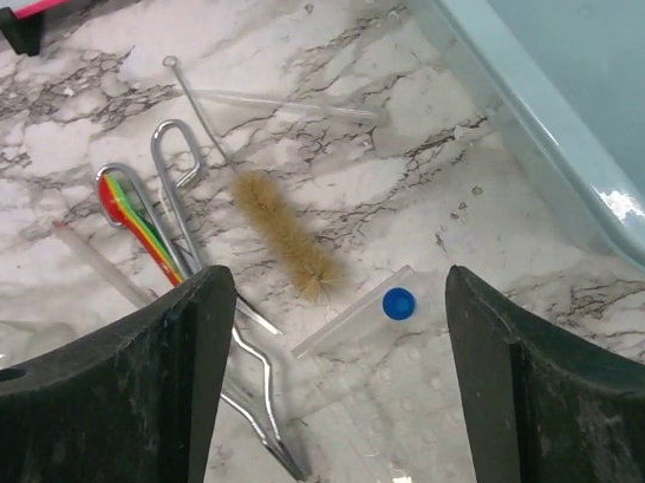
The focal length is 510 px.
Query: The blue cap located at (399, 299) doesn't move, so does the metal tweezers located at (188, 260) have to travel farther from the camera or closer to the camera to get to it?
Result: Closer.
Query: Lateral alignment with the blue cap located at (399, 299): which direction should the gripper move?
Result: Right.
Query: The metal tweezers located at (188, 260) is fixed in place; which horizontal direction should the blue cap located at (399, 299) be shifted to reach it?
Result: Left.
